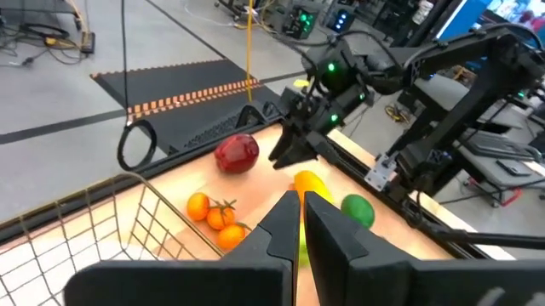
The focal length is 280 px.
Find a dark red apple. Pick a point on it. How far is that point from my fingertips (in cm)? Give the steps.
Where the fingertips would meet: at (300, 203), depth ≈ 11.0 cm
Dark red apple: at (237, 151), depth ≈ 53.4 cm
Forward = object depth - fingertip depth = 53.4 - 11.0 = 42.4 cm
Right of the fingertips ≈ -8.3 cm
Down from the fingertips ≈ -2.7 cm
Distance = sqrt(forward^2 + right^2 + down^2) = sqrt(42.4^2 + (-8.3)^2 + (-2.7)^2) = 43.3 cm
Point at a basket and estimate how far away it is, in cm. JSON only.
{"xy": [125, 228], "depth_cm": 40.2}
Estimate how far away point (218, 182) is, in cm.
53.9
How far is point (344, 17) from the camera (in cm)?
572.3
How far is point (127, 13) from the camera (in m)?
2.990
